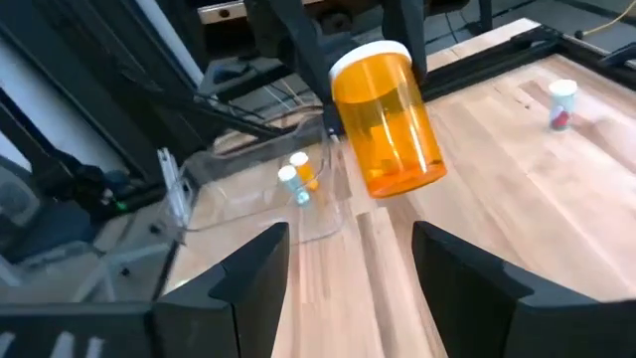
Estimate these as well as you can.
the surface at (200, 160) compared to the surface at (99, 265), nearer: the surface at (200, 160)
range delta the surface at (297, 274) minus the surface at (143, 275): -1431 mm
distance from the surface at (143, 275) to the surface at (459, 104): 1953 mm
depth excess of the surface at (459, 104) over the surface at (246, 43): 363 mm
